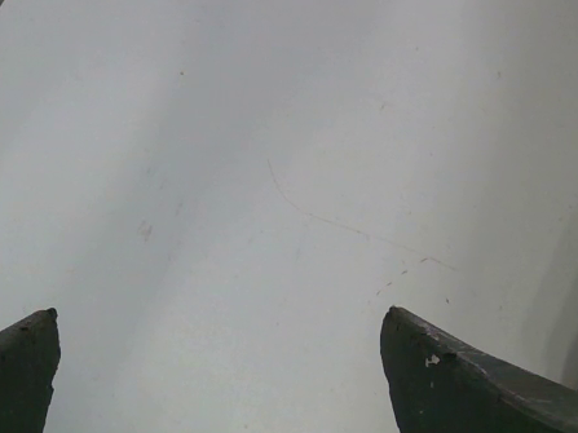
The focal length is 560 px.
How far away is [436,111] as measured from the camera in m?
0.473

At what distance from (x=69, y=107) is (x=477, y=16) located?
0.356 meters

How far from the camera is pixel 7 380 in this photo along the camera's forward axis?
0.347ft

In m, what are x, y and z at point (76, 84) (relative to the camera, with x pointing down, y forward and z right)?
(-0.097, 0.399, -0.156)

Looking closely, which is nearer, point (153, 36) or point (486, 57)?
point (153, 36)

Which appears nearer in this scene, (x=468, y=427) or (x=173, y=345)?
(x=468, y=427)

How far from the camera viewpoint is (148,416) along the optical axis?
34.3 cm

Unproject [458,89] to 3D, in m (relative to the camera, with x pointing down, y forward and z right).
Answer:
(-0.104, 0.486, 0.138)

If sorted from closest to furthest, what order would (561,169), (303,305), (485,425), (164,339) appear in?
(485,425), (164,339), (303,305), (561,169)

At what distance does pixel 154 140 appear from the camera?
40.2cm

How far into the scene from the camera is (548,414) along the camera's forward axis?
81mm

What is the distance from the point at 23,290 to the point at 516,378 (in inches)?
12.86

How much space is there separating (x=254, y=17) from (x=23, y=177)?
220mm

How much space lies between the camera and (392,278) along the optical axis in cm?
41.8

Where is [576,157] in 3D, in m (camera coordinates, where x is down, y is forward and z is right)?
(-0.048, 0.497, 0.237)

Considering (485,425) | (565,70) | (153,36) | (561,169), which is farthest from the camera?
(565,70)

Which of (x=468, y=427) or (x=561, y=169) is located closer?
(x=468, y=427)

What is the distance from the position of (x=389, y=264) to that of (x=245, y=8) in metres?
0.233

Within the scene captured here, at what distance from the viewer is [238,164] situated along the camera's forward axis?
413 millimetres

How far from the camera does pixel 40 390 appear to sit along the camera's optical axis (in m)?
0.127

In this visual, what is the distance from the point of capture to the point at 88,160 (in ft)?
1.258

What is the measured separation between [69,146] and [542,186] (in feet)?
1.224

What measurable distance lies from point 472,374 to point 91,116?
14.05 inches
